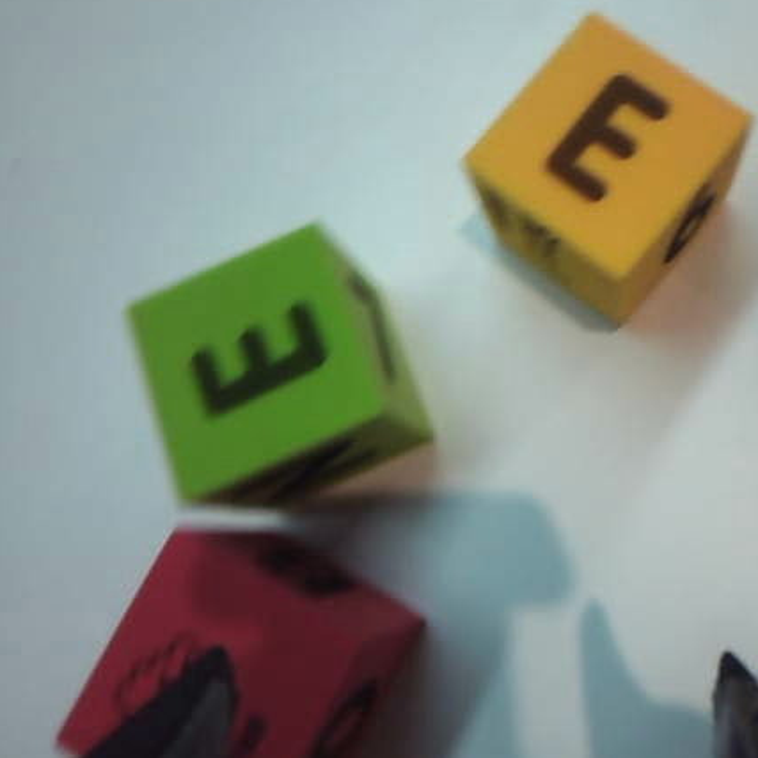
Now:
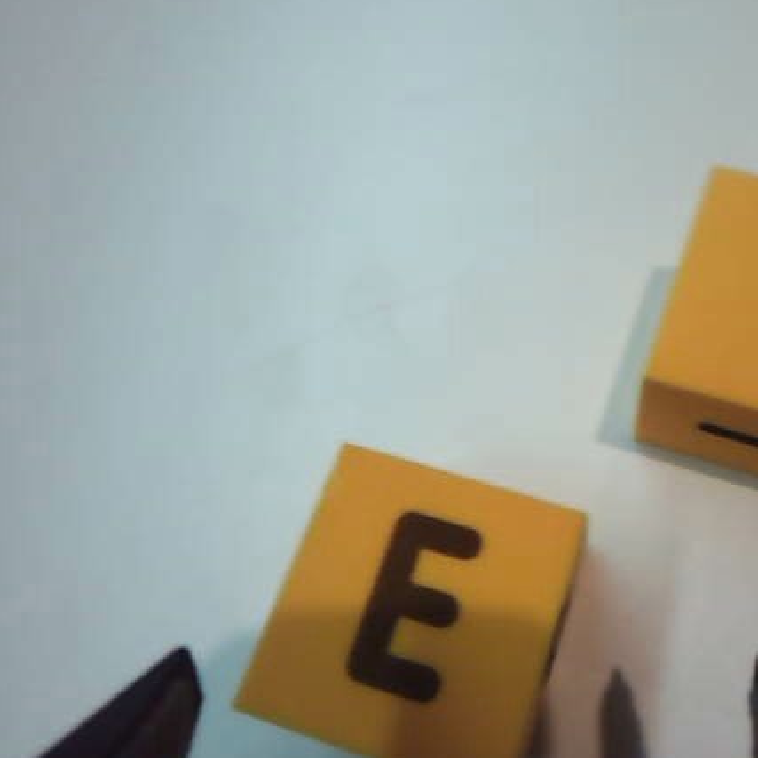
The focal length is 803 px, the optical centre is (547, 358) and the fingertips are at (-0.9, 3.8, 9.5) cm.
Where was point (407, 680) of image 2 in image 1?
[583, 184]
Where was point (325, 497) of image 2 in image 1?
[563, 47]
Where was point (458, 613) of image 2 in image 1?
[634, 153]
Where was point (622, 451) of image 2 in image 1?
out of view
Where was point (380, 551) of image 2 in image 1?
[592, 95]
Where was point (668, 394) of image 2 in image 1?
out of view
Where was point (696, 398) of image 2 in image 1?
out of view
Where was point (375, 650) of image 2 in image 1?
[567, 159]
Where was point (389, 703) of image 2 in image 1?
[565, 195]
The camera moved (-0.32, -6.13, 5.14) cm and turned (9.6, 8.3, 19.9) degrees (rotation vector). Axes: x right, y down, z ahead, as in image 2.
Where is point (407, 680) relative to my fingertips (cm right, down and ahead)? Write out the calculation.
In image 1: (583, 184)
Lens distortion: small
Corrected for the turn = (583, 184) rotated by (-9.6, -8.3, -19.9) degrees = (431, 336)
Parallax in y = 336 - 680 = -344 px
Pixels from centre = 336 - 358 = -22 px
Depth = (focal length * move down - pixels from centre * move ahead) / parallax = (803 * (-6.13) - (-22) * 5.14) / (-344) = (-4922.39 - (-113.08)) / (-344) = -4809.31 / (-344) = 14.0 cm
Right of the camera = (x - centre x) * depth / focal length = (407 - 547) * 14.0 / 803 = -2.4 cm
Down from the camera = (y - centre y) * depth / focal length = (680 - 358) * 14.0 / 803 = 5.6 cm
From the fingertips = (right, down, depth) - fingertips = (-2.4, 5.6, 14.0) - (-0.9, 3.8, 9.5) = (-1.5, 1.8, 4.5) cm
Between the fingers? no
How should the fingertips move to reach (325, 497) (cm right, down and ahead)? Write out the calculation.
In image 1: (563, 47)
Lens distortion: small
Corrected for the turn = (563, 47) rotated by (-9.6, -8.3, -19.9) degrees = (369, 220)
Parallax in y = 220 - 497 = -277 px
Pixels from centre = 220 - 358 = -138 px
Depth = (focal length * move down - pixels from centre * move ahead) / parallax = (803 * (-6.13) - (-138) * 5.14) / (-277) = (-4922.39 - (-709.32)) / (-277) = -4213.07 / (-277) = 15.2 cm
Right of the camera = (x - centre x) * depth / focal length = (325 - 547) * 15.2 / 803 = -4.2 cm
Down from the camera = (y - centre y) * depth / focal length = (497 - 358) * 15.2 / 803 = 2.6 cm
From the fingertips = (right, down, depth) - fingertips = (-4.2, 2.6, 15.2) - (-0.9, 3.8, 9.5) = (-3.3, -1.2, 5.7) cm
Between the fingers? no
